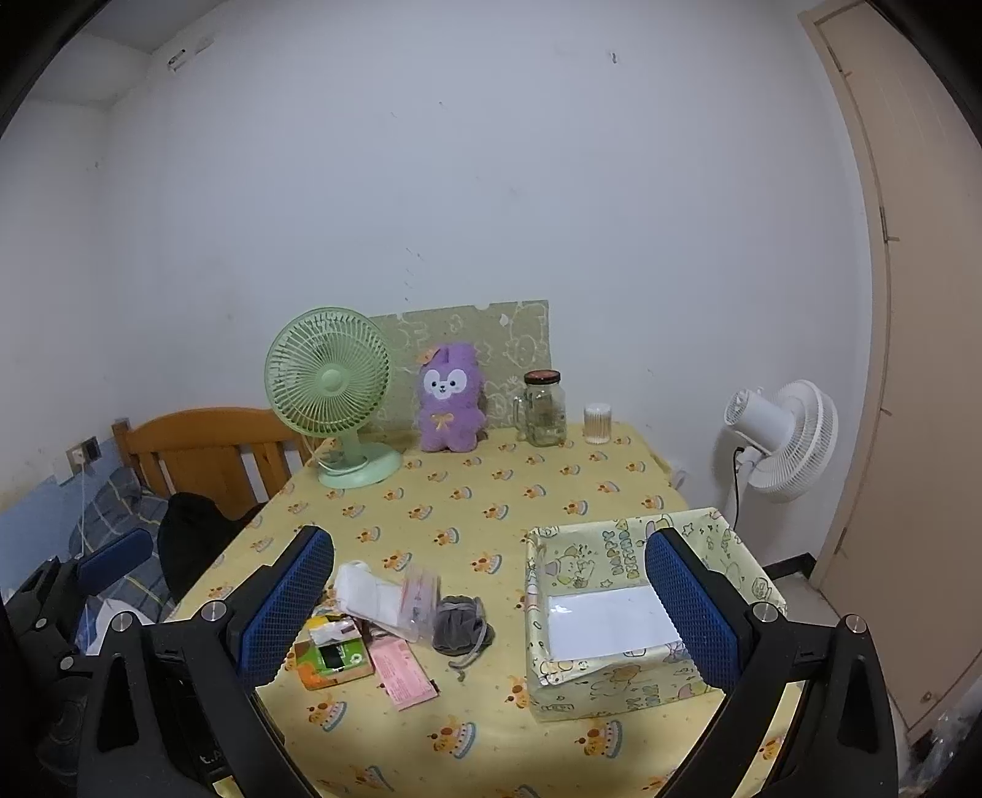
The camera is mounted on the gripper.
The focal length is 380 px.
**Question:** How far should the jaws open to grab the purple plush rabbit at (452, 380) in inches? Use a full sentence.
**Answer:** For the purple plush rabbit at (452, 380), the width is 4.7in.

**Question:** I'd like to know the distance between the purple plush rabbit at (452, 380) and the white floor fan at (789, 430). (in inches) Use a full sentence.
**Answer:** The direct distance between the purple plush rabbit at (452, 380) and the white floor fan at (789, 430) works out to 29.5in.

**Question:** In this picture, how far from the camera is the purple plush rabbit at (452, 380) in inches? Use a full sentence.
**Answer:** The camera sees the purple plush rabbit at (452, 380) at a depth of 30.0in.

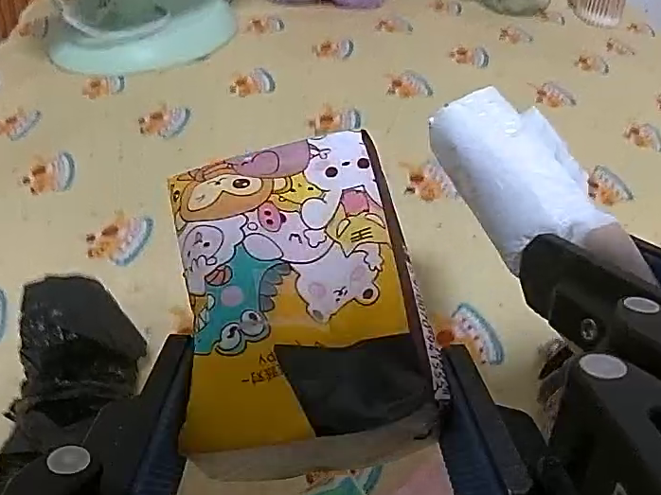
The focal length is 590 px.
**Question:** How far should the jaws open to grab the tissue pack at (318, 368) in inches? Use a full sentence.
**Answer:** For the tissue pack at (318, 368), the width is 1.7in.

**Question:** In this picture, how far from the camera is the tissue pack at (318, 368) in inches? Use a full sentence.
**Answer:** The camera sees the tissue pack at (318, 368) at a depth of 4.0in.

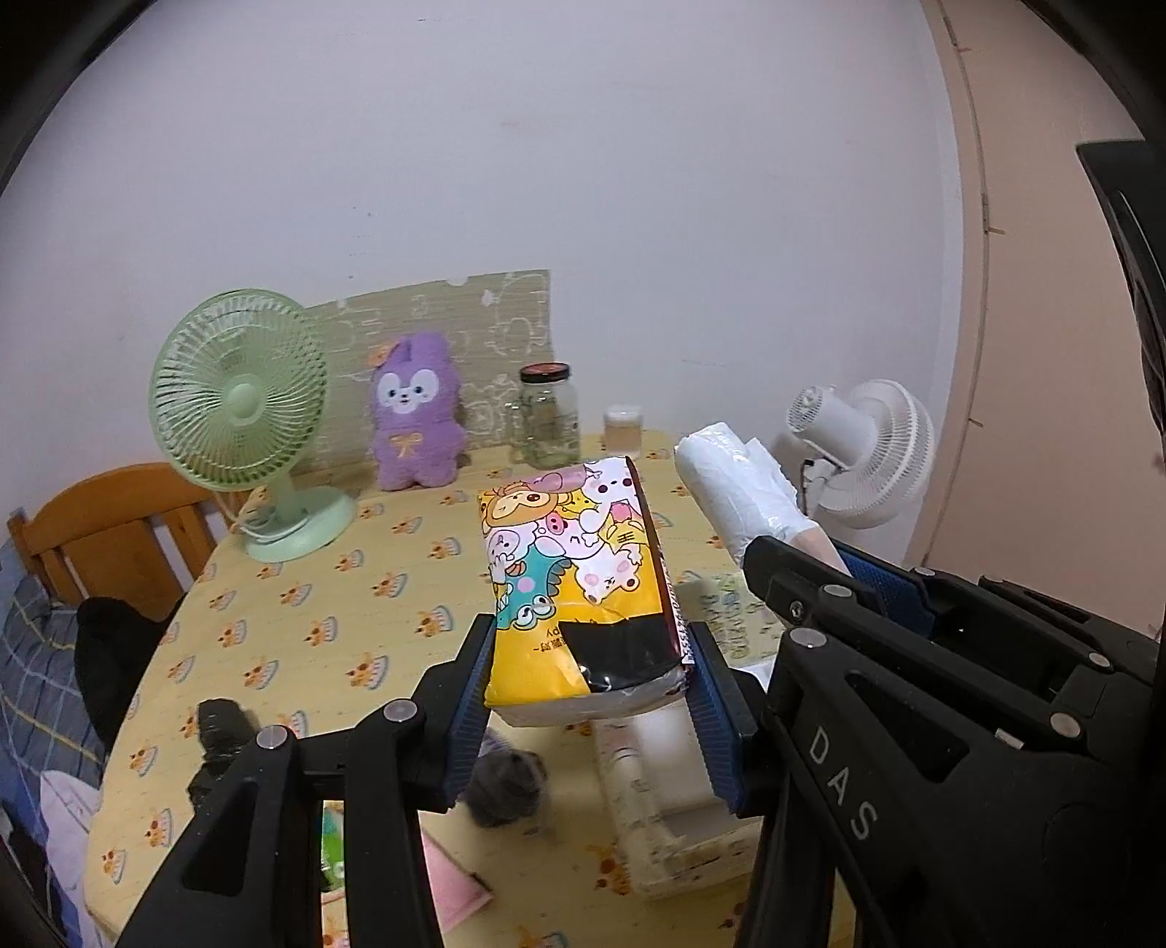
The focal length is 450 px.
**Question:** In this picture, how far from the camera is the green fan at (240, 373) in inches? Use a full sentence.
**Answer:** The camera sees the green fan at (240, 373) at a depth of 13.1in.

